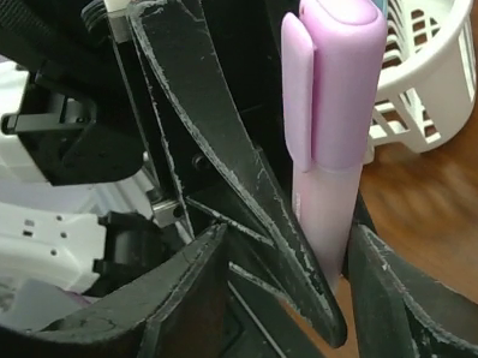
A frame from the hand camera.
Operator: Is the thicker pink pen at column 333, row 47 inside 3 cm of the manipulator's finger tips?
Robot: no
